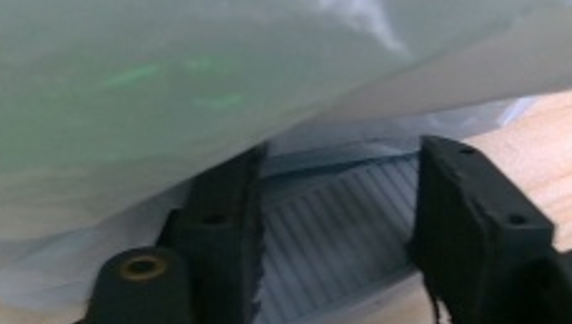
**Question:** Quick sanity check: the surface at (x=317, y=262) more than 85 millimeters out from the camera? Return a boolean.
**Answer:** true

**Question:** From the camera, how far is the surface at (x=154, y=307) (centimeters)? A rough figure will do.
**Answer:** I'd estimate 6 centimeters.

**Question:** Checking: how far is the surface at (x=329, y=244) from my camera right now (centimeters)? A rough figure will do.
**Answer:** It's about 11 centimeters away.

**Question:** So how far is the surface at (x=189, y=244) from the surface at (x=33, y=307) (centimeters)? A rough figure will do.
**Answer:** I'd say 5 centimeters.

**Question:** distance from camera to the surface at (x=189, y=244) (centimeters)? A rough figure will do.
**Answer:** Maybe 7 centimeters.

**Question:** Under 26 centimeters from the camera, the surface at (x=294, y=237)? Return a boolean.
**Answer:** true

